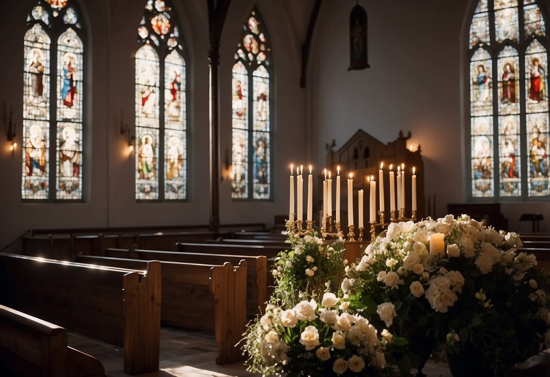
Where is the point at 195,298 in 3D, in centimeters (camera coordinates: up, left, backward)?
(-95, 68, -515)

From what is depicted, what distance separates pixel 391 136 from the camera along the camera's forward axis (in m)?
11.9

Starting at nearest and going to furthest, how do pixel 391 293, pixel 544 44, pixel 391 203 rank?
pixel 391 293
pixel 391 203
pixel 544 44

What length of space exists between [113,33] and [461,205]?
702 cm

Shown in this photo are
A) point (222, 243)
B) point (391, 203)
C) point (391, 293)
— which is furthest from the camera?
point (222, 243)

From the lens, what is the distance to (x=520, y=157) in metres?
10.9

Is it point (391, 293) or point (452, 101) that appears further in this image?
point (452, 101)

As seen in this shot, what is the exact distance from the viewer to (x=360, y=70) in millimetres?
12570

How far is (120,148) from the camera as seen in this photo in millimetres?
10797

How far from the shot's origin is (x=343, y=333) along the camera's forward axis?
1.68 meters

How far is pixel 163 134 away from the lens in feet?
38.0

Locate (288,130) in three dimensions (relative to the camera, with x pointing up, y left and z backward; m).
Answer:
(1.29, -0.29, -13.22)

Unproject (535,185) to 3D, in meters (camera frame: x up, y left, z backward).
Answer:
(0.05, -4.65, -10.66)

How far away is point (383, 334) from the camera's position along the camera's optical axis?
5.61 ft

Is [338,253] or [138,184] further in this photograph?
[138,184]

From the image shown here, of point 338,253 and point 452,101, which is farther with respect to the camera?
point 452,101

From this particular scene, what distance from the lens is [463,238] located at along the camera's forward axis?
1955 mm

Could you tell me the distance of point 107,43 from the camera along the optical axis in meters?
10.7

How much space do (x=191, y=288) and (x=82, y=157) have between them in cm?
622

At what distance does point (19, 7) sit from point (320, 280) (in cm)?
832

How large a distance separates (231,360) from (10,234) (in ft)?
21.1

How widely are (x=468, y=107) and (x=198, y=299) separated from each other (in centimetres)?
796

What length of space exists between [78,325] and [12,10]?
22.6 ft
